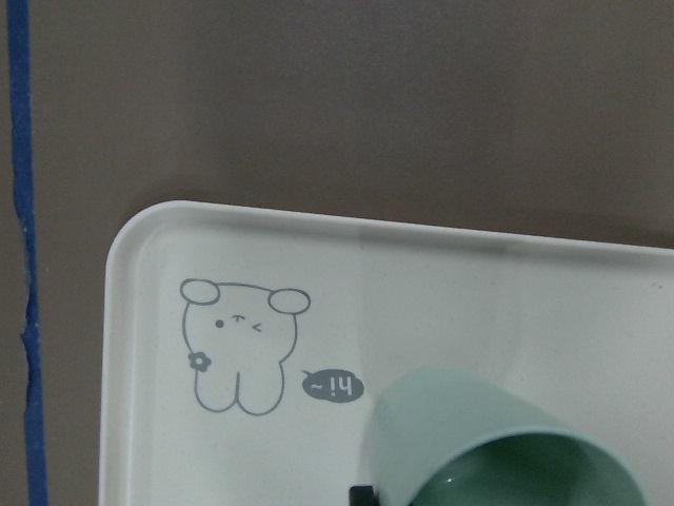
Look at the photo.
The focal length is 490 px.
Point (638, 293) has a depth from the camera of 21.5 cm.
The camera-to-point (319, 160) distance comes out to 21.7 cm.
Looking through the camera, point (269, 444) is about 23.1 cm away.
